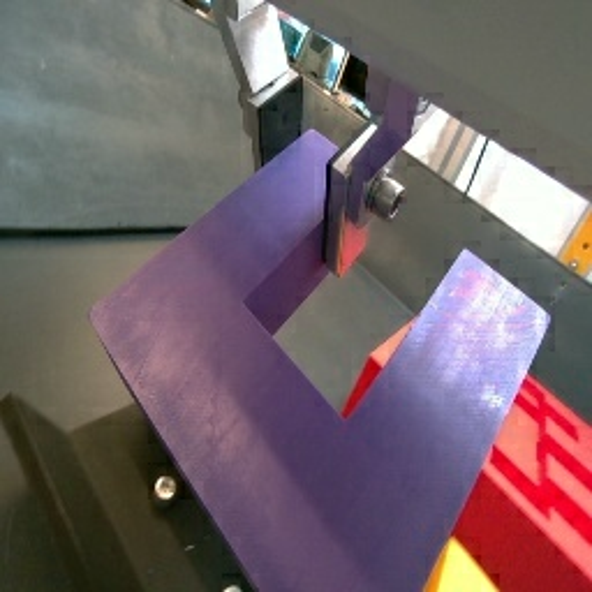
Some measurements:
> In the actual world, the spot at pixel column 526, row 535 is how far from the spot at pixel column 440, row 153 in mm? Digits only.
470
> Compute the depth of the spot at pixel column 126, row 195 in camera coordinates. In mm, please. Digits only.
330
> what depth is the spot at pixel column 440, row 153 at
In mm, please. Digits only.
582
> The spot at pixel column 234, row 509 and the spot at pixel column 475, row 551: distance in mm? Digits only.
203
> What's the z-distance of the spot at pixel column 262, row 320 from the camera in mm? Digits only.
169
